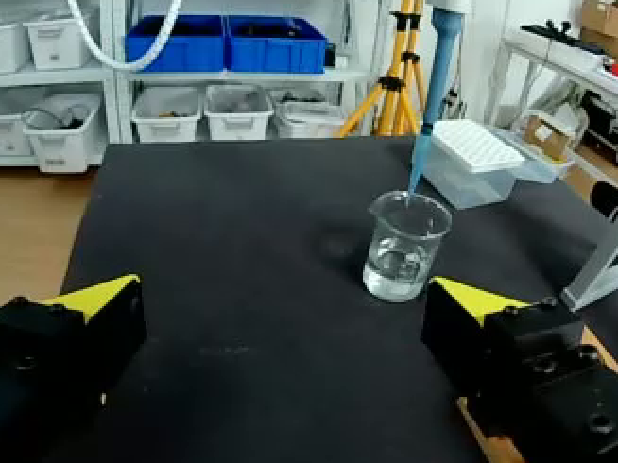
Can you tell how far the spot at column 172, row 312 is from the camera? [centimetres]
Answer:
31.5 cm
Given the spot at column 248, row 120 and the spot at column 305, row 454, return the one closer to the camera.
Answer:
the spot at column 305, row 454
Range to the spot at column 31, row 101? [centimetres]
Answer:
157.9 cm
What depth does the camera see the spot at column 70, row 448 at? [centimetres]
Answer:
20.2 cm
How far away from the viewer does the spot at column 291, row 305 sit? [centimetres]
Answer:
34.2 cm
